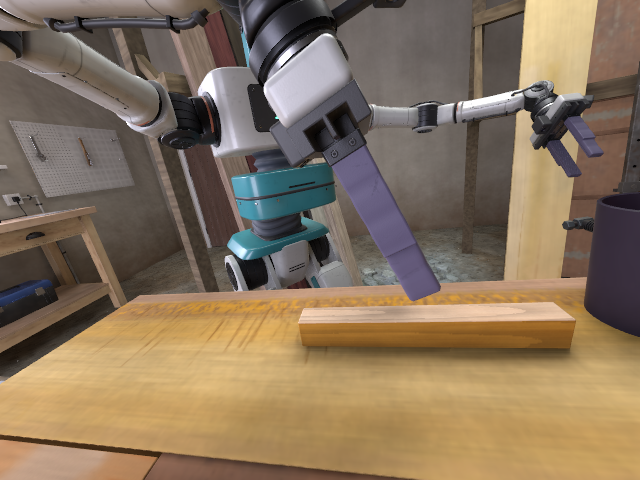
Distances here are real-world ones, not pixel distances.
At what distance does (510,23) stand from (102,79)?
3321 millimetres

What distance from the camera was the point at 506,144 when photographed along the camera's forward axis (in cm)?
257.3

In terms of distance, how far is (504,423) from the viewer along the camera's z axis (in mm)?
164

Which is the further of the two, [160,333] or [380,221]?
[160,333]

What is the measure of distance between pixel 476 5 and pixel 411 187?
5.073ft

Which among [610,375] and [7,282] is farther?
[7,282]

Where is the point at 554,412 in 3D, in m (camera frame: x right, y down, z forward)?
(0.159, 0.117, 0.166)

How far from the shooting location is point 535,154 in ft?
3.659

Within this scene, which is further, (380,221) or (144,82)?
(144,82)

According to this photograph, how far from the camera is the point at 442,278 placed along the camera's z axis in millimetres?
1862

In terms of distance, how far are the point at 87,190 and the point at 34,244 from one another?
107.3 cm

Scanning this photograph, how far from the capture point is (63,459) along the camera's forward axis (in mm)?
182

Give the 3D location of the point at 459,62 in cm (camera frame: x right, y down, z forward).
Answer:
(137.1, -174.5, 241.3)

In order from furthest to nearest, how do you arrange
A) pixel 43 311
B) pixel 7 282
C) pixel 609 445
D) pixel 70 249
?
pixel 70 249 > pixel 7 282 > pixel 43 311 > pixel 609 445

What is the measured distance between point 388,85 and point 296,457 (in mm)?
3073

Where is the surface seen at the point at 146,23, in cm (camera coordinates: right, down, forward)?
(-14.2, -17.7, 20.1)

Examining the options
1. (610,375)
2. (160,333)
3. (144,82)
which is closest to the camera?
(610,375)

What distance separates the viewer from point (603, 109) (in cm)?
142.0

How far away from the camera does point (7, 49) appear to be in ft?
0.810

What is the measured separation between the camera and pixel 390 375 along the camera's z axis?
0.692ft

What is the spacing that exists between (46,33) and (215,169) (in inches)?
124.07

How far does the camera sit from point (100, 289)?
202.9 cm

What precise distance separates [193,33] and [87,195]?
2363mm
